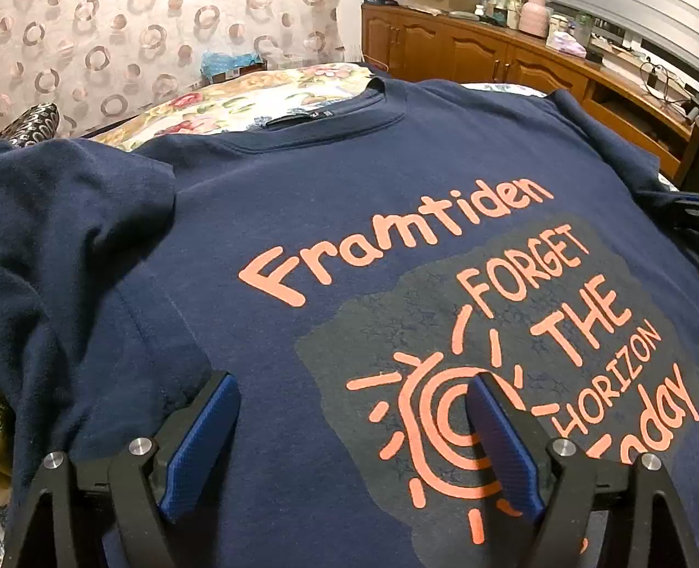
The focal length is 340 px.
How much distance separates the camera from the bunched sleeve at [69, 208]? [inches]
5 in, roughly.
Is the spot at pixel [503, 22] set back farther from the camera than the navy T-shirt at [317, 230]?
Yes.
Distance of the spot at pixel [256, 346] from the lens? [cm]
Somewhere near 13 cm.
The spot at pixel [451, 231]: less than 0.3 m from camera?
Yes.
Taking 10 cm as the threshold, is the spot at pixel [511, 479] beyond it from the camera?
No.
